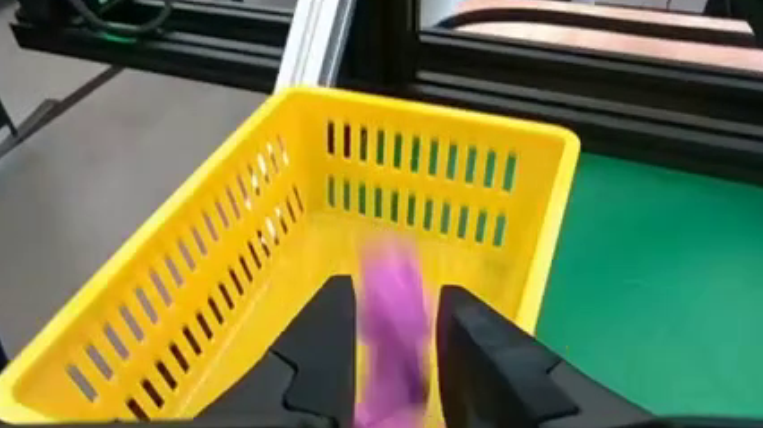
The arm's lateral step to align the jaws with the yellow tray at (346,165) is 9 mm to the left.
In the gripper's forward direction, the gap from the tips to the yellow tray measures 117 mm.
